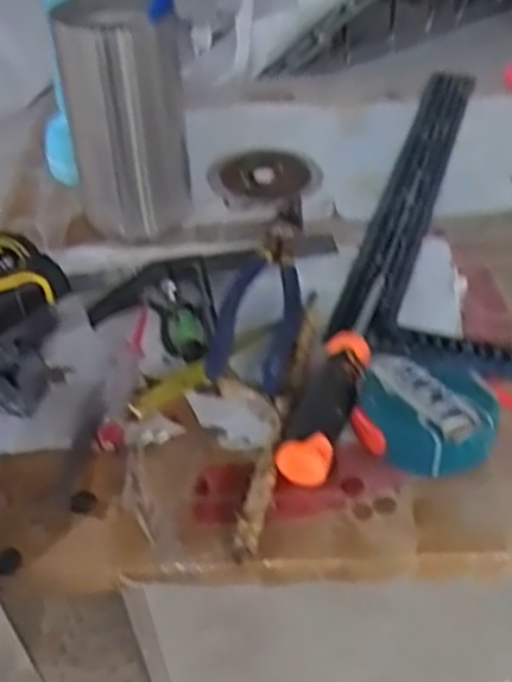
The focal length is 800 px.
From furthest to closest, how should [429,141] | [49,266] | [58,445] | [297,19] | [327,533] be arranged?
[297,19], [429,141], [49,266], [58,445], [327,533]

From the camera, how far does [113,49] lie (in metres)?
0.542

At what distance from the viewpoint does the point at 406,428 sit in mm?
432

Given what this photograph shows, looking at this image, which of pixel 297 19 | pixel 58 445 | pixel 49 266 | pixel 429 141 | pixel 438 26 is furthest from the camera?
pixel 438 26

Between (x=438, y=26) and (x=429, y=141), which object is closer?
(x=429, y=141)

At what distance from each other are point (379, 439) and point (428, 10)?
181.1cm

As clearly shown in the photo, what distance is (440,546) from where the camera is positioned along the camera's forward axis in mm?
417

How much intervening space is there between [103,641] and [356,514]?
1.466 ft

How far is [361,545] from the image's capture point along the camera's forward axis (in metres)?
0.422

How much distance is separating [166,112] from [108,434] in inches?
10.02

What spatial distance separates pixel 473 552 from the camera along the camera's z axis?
415 millimetres

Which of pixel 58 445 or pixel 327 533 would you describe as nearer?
pixel 327 533

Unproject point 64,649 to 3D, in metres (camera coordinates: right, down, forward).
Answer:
(-0.187, 0.302, 0.777)

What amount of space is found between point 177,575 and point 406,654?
47.4 centimetres

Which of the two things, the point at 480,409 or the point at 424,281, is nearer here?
the point at 480,409

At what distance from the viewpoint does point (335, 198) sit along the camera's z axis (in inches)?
27.21

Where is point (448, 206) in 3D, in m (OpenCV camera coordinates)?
(0.157, -0.109, 0.656)

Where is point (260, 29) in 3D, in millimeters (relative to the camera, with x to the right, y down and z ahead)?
(10, -647, 1695)

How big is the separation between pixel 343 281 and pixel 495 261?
11.5cm

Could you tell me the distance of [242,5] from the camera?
179.9cm

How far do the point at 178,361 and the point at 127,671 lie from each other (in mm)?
376

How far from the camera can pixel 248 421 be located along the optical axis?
48.1cm

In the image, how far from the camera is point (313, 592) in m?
0.805
